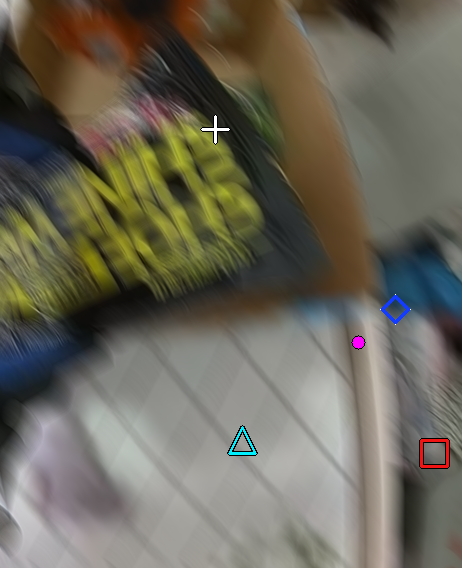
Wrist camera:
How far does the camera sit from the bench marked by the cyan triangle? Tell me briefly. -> Around 283 mm.
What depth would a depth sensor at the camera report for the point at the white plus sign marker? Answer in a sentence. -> I'd say 83 mm.
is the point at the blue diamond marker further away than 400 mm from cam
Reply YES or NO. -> YES
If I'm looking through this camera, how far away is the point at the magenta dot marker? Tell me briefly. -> Around 323 mm.
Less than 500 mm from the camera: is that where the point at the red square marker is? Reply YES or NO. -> NO
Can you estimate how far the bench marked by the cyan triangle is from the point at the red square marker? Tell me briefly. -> 645 mm or so.
